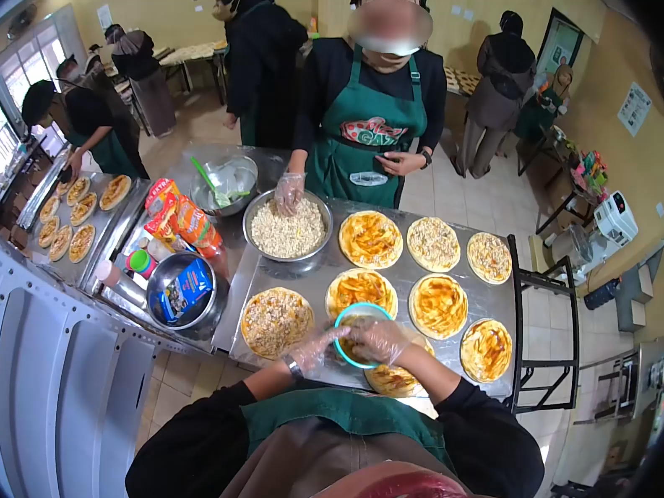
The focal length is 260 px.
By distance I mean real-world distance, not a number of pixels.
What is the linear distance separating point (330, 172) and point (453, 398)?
0.746m

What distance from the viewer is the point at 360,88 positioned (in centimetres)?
60.0

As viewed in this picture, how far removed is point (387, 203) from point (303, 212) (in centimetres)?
34.4

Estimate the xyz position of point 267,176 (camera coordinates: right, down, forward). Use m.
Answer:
(-0.267, -0.302, 1.017)

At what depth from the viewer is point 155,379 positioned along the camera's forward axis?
1.185 m

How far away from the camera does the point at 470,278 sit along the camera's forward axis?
773mm

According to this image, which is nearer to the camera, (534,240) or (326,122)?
(326,122)

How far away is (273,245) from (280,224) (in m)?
0.071

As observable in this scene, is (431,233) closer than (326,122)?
No

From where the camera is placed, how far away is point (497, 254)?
2.596 feet

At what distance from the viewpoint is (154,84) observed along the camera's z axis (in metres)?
1.904

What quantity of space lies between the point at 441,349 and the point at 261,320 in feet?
1.722

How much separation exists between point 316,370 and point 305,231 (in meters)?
0.435

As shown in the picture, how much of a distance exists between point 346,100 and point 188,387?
1.584 meters

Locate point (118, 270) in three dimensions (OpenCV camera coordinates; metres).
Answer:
(-0.612, 0.065, 0.552)

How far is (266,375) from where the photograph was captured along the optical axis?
0.415 m

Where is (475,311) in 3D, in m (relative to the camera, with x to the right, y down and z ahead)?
(0.469, 0.201, 0.725)

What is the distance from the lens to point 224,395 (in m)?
0.361

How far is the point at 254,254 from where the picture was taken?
77.1 centimetres

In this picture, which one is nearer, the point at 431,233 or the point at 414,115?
the point at 414,115

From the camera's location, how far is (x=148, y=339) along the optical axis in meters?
0.545
